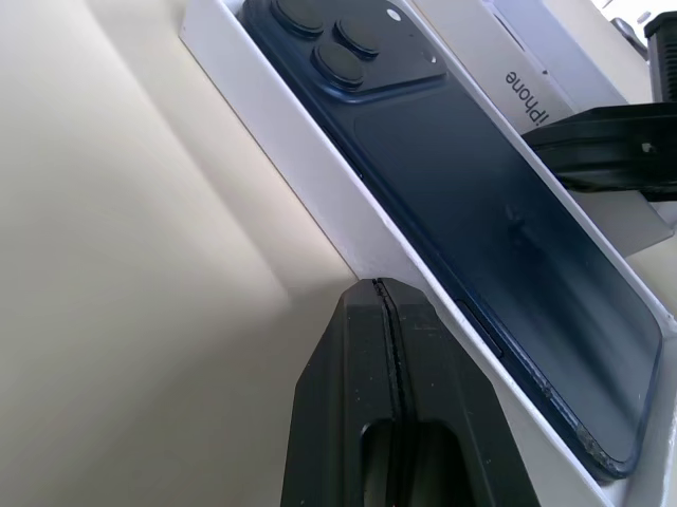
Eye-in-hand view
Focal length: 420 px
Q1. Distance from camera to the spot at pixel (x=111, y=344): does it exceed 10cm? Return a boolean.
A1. false

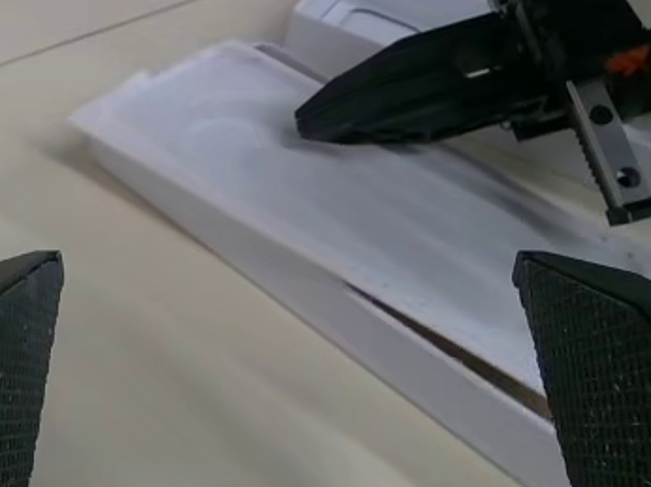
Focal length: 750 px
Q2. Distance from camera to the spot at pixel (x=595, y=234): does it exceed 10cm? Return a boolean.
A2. true

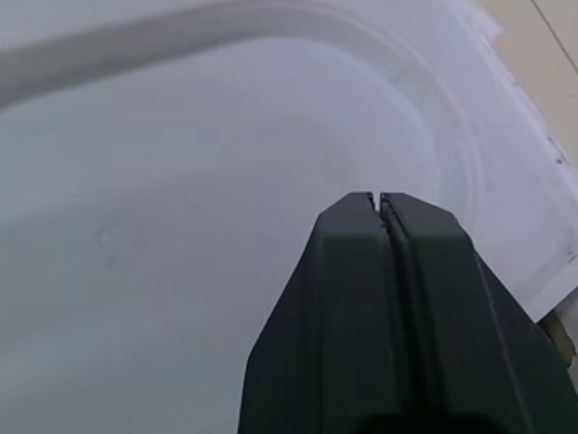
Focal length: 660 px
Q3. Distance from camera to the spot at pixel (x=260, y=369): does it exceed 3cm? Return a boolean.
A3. true

